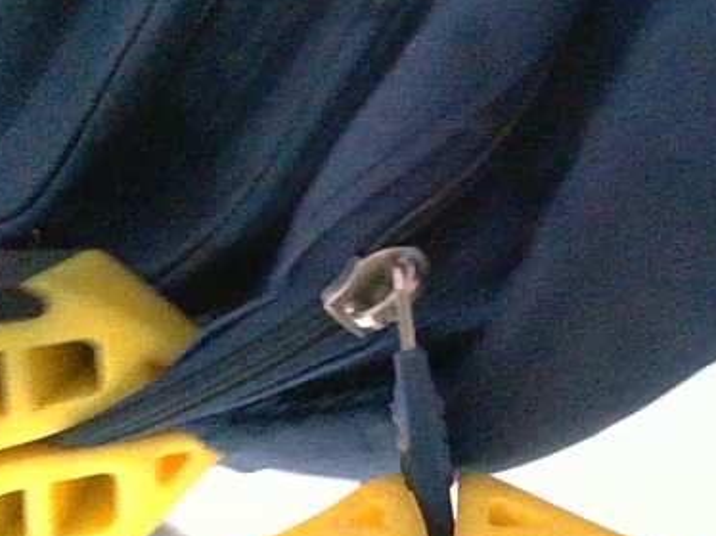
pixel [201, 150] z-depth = 0.147 meters
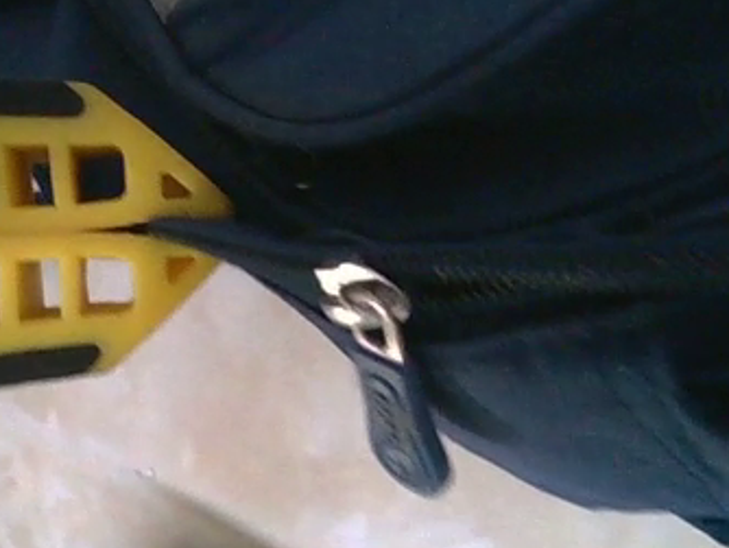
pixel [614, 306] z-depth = 0.109 meters
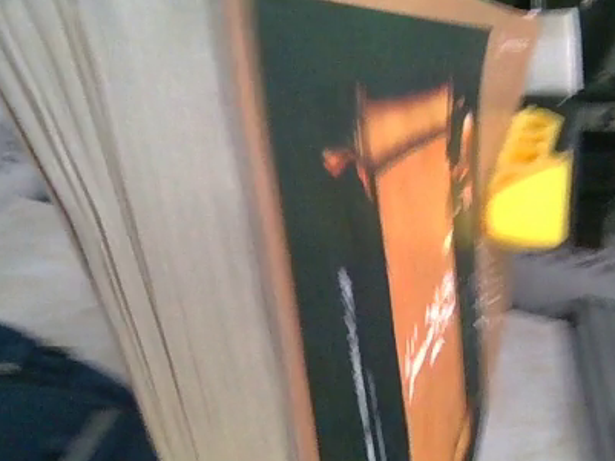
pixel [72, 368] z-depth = 0.466 meters
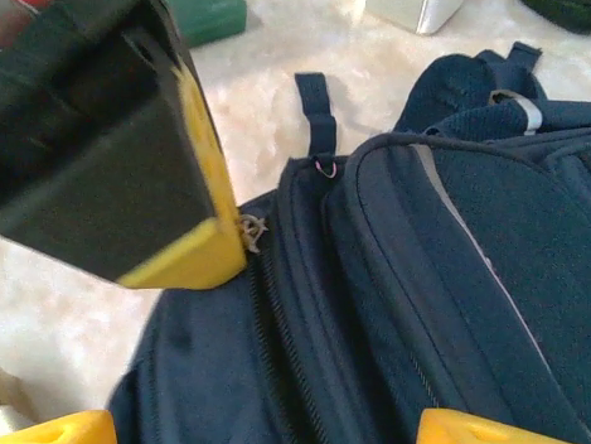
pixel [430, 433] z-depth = 0.087 meters
